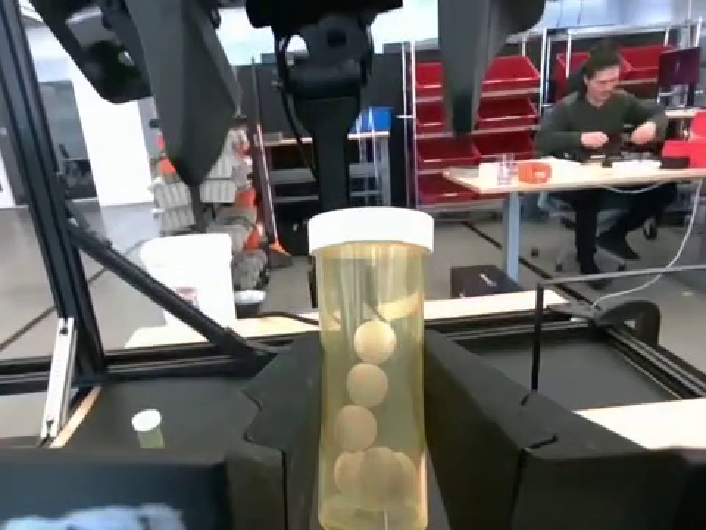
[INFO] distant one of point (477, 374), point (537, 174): point (537, 174)
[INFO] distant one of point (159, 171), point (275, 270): point (275, 270)
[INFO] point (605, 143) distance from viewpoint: 2.87 m
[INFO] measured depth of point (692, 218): 3.17 m
